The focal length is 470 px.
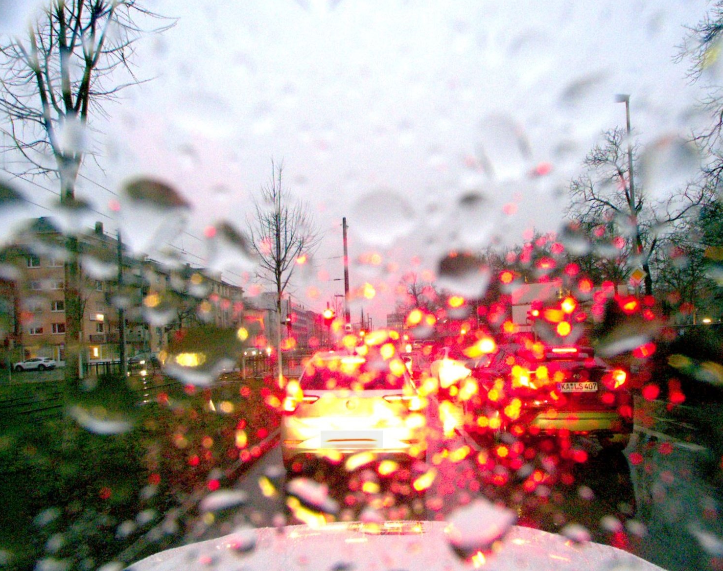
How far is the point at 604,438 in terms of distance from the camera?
19.0ft

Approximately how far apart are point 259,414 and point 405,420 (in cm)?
500

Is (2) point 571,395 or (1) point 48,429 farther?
(1) point 48,429

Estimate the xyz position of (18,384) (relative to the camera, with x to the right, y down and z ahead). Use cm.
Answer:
(-1688, 491, 2370)

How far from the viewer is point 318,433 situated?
16.7ft

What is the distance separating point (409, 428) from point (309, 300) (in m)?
27.2

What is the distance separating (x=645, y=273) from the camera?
1376 cm

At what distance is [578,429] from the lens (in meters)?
5.74

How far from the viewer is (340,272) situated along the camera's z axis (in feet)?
105

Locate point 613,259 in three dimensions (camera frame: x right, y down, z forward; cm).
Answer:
(760, -76, 1413)

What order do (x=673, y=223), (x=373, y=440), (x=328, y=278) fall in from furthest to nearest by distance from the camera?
(x=328, y=278) → (x=673, y=223) → (x=373, y=440)

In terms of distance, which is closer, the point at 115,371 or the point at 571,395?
the point at 571,395

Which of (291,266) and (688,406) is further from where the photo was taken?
(291,266)

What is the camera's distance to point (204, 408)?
10753 millimetres

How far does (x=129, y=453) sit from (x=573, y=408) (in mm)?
6001

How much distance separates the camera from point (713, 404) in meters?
9.57

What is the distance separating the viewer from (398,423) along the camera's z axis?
201 inches

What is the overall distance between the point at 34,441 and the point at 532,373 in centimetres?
785

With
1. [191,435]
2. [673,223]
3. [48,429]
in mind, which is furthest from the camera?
[673,223]

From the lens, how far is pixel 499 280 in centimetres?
7815

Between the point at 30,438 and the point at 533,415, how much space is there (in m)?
8.25

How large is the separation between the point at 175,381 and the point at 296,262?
1064 centimetres

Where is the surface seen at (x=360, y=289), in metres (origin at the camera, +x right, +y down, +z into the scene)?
(0.02, 0.35, 32.07)
